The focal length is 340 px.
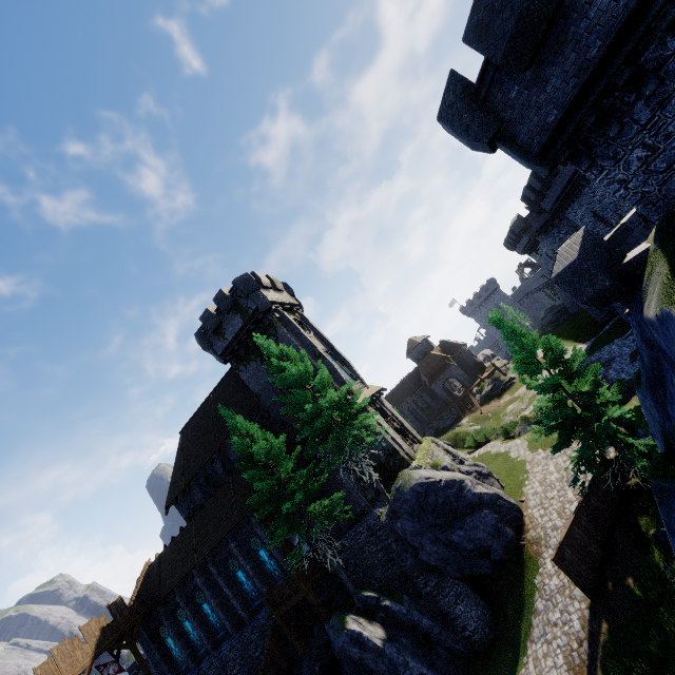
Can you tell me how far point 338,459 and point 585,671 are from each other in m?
13.2

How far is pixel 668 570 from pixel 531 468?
961 cm

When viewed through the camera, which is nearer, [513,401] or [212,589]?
[212,589]

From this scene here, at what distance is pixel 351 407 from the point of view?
64.8ft

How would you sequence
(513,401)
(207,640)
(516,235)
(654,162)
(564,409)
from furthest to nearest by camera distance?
(513,401) > (516,235) > (207,640) > (564,409) > (654,162)

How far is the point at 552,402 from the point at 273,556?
2161cm

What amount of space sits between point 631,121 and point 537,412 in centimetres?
2526

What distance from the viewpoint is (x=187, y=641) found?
92.9ft

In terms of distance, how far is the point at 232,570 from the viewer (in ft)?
87.0

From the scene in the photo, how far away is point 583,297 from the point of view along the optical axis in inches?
433

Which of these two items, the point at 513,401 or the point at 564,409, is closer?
the point at 564,409

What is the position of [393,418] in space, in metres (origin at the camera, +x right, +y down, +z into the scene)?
(4.80, 6.86, 28.69)

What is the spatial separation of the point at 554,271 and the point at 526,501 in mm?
15432

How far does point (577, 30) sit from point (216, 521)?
108ft

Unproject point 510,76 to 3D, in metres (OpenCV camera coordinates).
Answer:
(4.46, -6.71, 8.67)

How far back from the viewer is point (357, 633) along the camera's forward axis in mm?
17219

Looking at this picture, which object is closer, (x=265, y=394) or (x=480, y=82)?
(x=480, y=82)

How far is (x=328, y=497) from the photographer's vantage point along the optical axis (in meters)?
23.2

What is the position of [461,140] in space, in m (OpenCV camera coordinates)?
(3.96, -6.28, 10.77)

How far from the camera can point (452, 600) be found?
18.6 m

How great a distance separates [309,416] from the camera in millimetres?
19422

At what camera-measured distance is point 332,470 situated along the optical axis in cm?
2294

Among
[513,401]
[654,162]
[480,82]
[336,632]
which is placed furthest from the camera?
[513,401]
